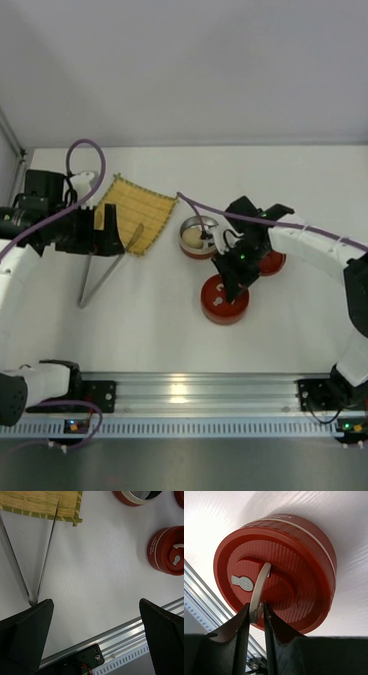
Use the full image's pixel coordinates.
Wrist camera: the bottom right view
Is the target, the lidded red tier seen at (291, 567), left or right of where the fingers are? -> right
